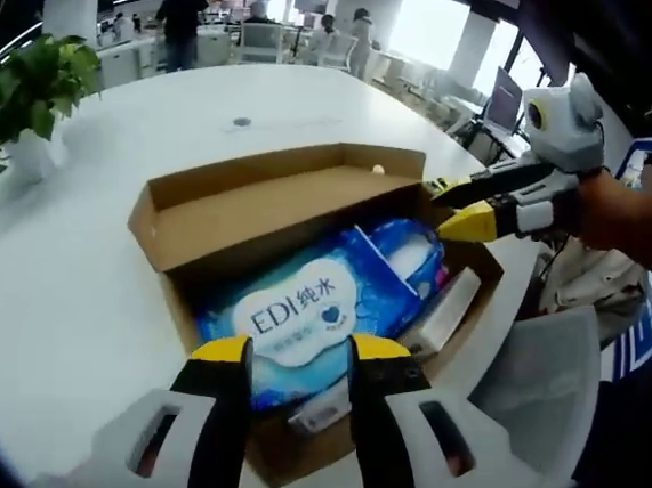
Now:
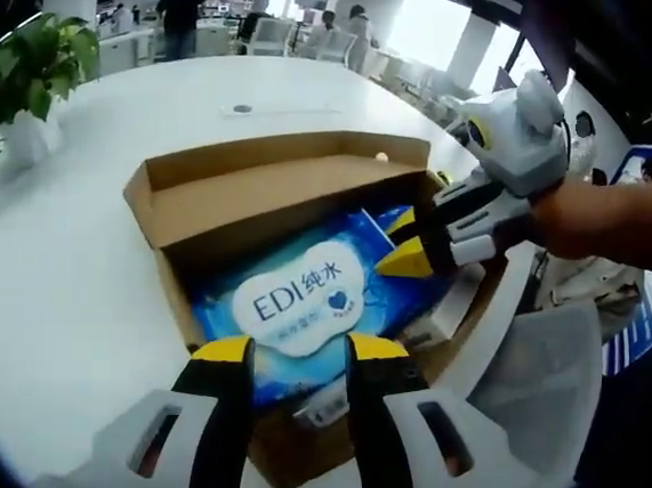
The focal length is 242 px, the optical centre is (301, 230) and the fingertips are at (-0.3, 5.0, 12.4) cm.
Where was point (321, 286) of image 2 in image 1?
[315, 301]
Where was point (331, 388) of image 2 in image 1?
[324, 396]
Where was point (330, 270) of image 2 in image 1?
[324, 286]
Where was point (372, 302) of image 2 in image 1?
[364, 315]
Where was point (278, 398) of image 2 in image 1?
[274, 404]
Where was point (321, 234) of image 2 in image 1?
[316, 251]
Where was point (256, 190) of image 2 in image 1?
[254, 211]
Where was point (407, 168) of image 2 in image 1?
[403, 180]
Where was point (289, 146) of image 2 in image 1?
[289, 161]
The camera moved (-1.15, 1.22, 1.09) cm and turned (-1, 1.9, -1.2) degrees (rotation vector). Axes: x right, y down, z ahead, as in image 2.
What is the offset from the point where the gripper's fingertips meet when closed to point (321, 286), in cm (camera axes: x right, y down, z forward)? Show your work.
In image 1: (315, 301)
Lens distortion: small
Corrected for the turn = (315, 301) rotated by (1, -1.9, 1.2) degrees = (305, 297)
Parallax in x = 305 − 321 = -16 px
Pixels from centre = 305 − 301 = 4 px
Depth = (focal length × move right − pixels from centre × move ahead) / parallax = (242 × (-1.15) − 4 × 1.09) / (-16) = (-278.3 − 4.36) / (-16) = -282.66 / (-16) = 17.7 cm
Right of the camera = (x − centre x) × depth / focal length = (321 − 301) × 17.7 / 242 = 1.5 cm
Down from the camera = (y − centre y) × depth / focal length = (286 − 230) × 17.7 / 242 = 4.1 cm
Offset = (right, down, depth) − fingertips = (1.5, 4.1, 17.7) − (-0.3, 5.0, 12.4) = (1.8, -0.9, 5.3) cm
Between the fingers? no
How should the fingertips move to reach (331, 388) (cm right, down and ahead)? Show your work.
In image 1: (324, 396)
Lens distortion: too large to triangulate
Depth ≈ 14.8 cm
Right of the camera ≈ 2.2 cm
Down from the camera ≈ 11.5 cm
Offset = (right, down, depth) − fingertips = (2.2, 11.5, 14.8) − (-0.3, 5.0, 12.4) = (2.5, 6.5, 2.4) cm
Between the fingers? no
